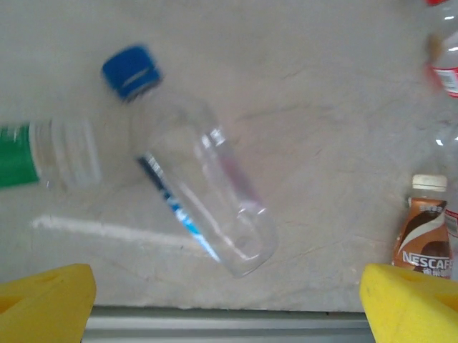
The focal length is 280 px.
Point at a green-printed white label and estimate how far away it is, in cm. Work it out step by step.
Position in the image: (18, 171)
Edges: (15, 125), (19, 184)
Size in pixels = √((19 − 15)² + (184 − 125)²) = 59 px
Physical size ≈ 3.1 cm
Distance = focal length × physical size ÷ size in pixels = 280 × 3.1 ÷ 59 = 14.7 cm
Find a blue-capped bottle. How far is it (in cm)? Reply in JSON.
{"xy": [182, 149], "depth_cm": 21.7}
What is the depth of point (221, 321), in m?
0.258
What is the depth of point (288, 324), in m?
0.294
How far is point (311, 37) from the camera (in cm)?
24.6
